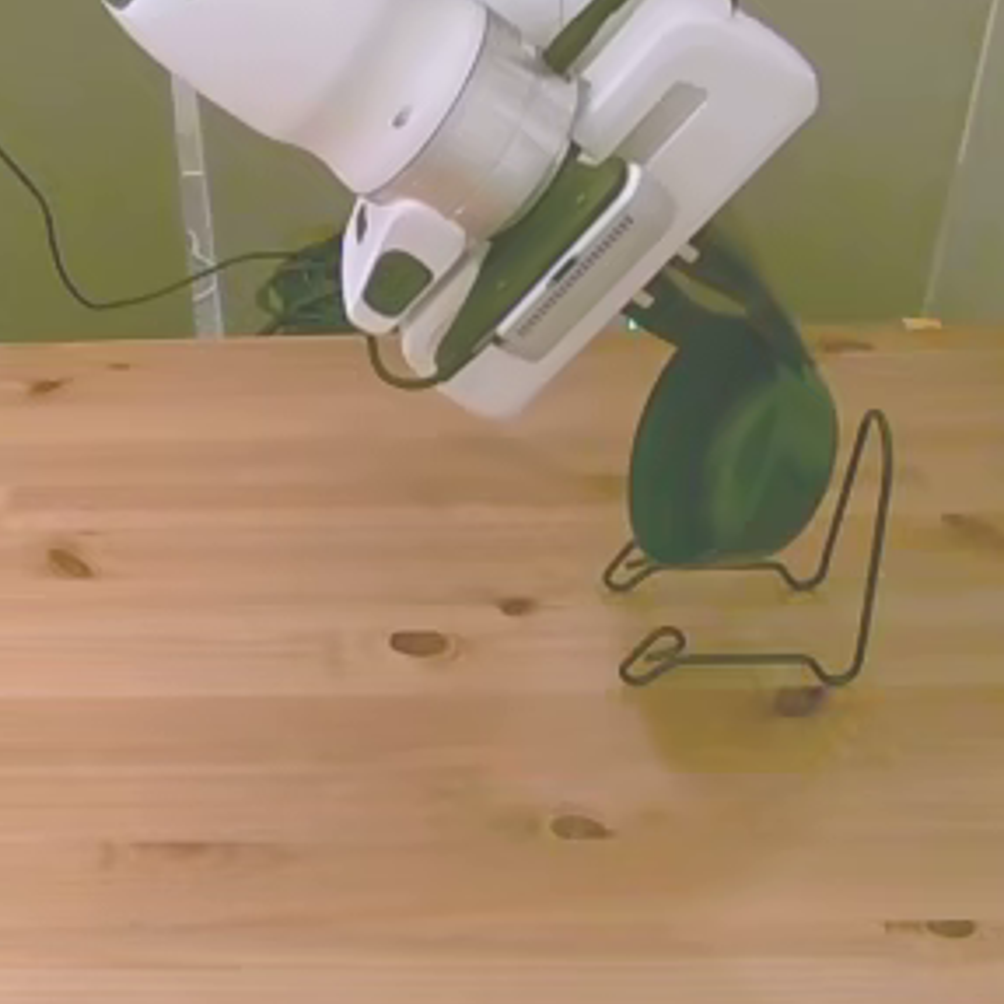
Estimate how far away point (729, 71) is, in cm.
51.5
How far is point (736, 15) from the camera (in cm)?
51.5
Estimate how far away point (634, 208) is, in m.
0.551
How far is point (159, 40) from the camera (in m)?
0.486
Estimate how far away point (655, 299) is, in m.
0.587
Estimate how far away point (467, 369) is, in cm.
59.9
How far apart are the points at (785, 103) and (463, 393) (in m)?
0.177
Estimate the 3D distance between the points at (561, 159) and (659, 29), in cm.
5.9
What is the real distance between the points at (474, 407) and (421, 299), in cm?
7.2
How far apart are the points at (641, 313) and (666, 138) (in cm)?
8.6
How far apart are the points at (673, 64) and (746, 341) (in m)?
0.142
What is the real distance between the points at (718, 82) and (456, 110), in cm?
10.3
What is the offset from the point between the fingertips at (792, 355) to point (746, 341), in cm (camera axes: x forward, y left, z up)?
-2.0, 2.6, 0.5
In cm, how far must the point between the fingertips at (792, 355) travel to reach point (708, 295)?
6.3
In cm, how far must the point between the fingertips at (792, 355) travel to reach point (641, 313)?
8.2
